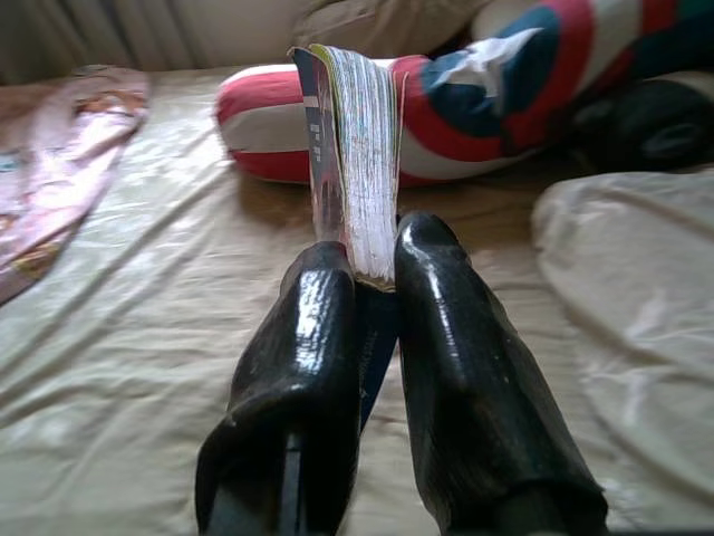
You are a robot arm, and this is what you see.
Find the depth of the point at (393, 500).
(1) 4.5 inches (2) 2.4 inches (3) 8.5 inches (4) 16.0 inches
4
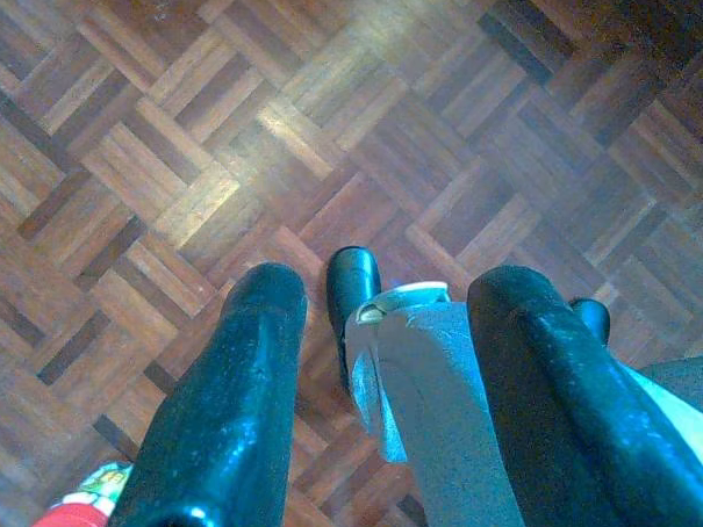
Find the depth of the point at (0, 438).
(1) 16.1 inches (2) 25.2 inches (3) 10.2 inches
2
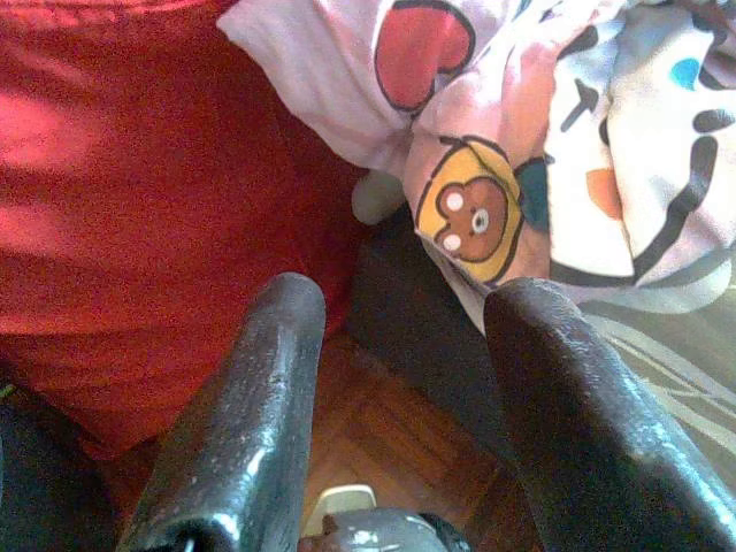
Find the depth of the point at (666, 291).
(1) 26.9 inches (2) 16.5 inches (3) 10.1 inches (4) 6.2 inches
3
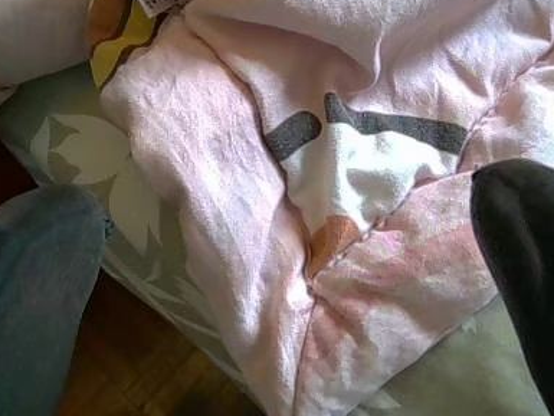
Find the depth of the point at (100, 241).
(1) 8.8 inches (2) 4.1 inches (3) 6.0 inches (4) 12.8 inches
2
